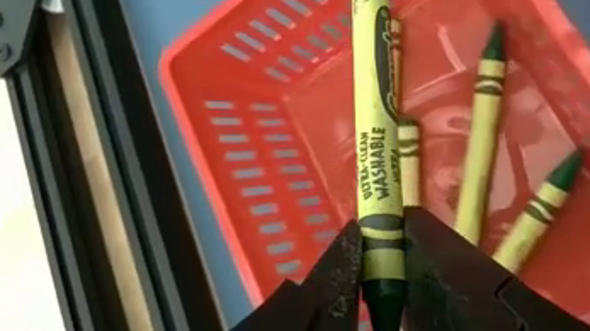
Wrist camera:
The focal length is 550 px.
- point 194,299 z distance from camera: 24.4 cm
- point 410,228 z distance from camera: 9.4 cm
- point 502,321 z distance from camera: 6.3 cm
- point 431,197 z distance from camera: 20.1 cm
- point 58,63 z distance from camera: 30.3 cm
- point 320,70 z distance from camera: 22.1 cm
